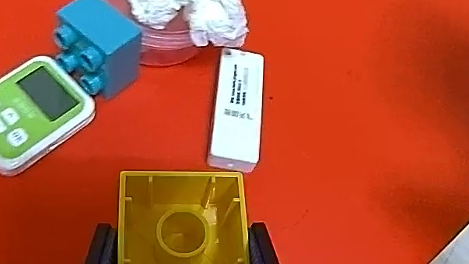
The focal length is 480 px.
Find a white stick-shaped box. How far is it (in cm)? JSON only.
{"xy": [239, 110], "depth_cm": 19.7}
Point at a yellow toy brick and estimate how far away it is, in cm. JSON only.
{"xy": [182, 235], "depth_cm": 11.8}
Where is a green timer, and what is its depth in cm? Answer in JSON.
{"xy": [26, 116], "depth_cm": 18.3}
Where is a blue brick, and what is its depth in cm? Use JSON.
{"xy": [99, 42], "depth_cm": 17.8}
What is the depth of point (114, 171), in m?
0.184
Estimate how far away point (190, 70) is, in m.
0.216
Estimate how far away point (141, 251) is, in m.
0.113
